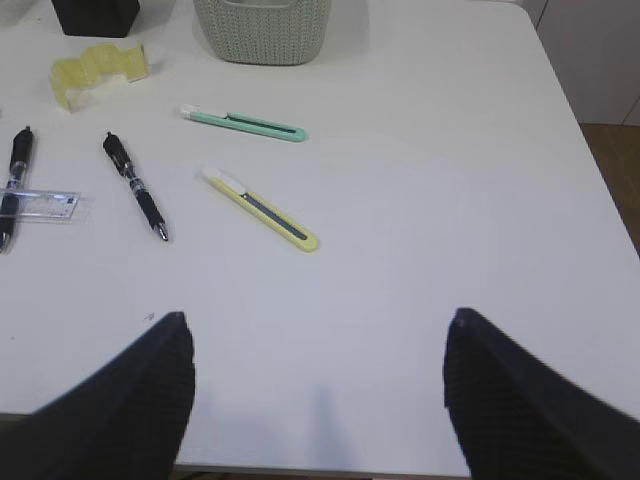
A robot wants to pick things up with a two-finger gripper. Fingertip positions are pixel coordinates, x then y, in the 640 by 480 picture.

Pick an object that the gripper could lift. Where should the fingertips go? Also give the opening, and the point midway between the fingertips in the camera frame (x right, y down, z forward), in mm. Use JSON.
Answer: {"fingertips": [[243, 222], [273, 197]], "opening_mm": 38, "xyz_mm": [-55, -10, 424]}

